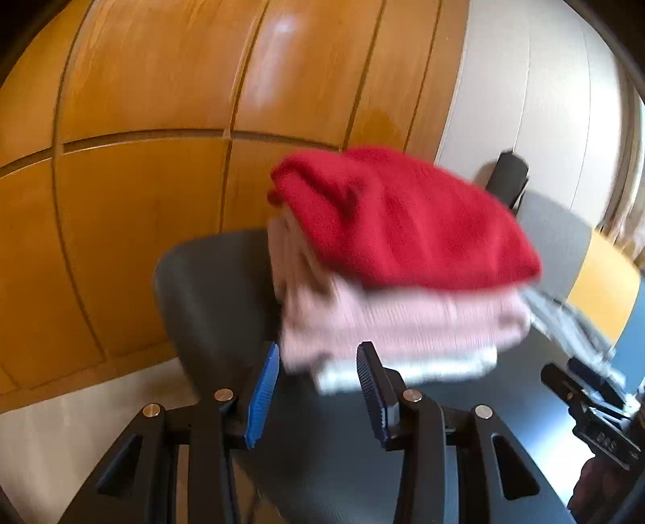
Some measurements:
What's the depth of the point at 160,116 in this frame? 13.3 inches
Please report the distance between the lens and the point at 500,178. 32.6 inches
How far is the point at 194,419 from where the picture was taken? 2.3 inches
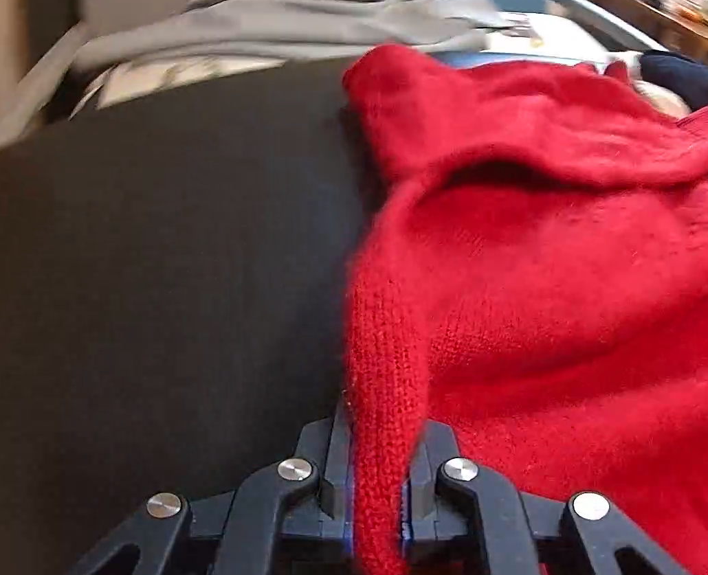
What's the depth of the point at 381,459 in this frame? 3.3 inches
Please report the distance between the lens and the point at 179,45. 24.4 inches
How far is the point at 296,484 from where the picture was taken? 2.9 inches
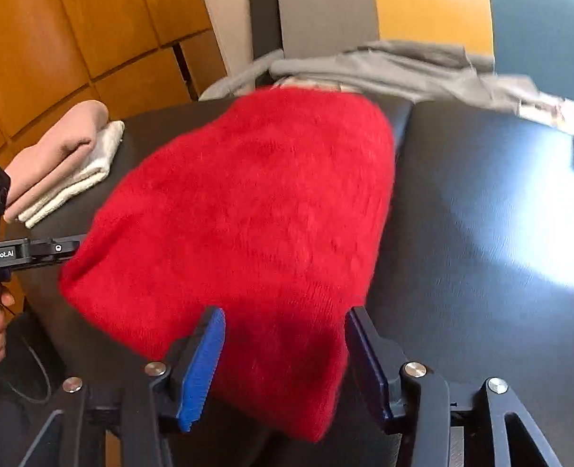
What's the depth of the point at 508,295 in this frame? 6.3 inches
Please report the distance between the lens and the point at 236,434. 5.9 inches
How far is the point at 482,407 from where the picture was taken? 2.3 inches
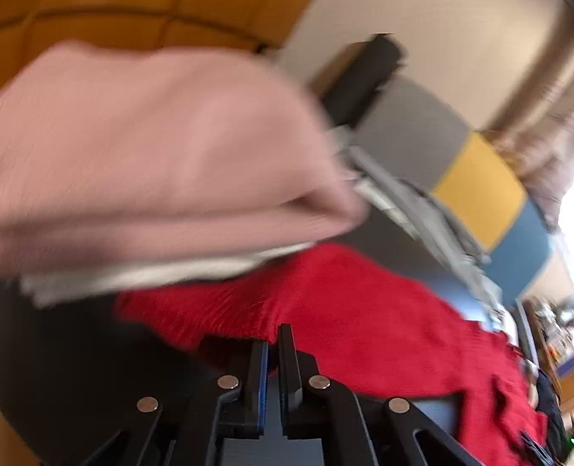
What's the depth of the point at 461,268 in this frame? 30.1 inches
Please report the distance between the lens and the point at 303,412. 2.5 inches
How far is the point at 300,393 from where the picture was taken? 2.8 inches
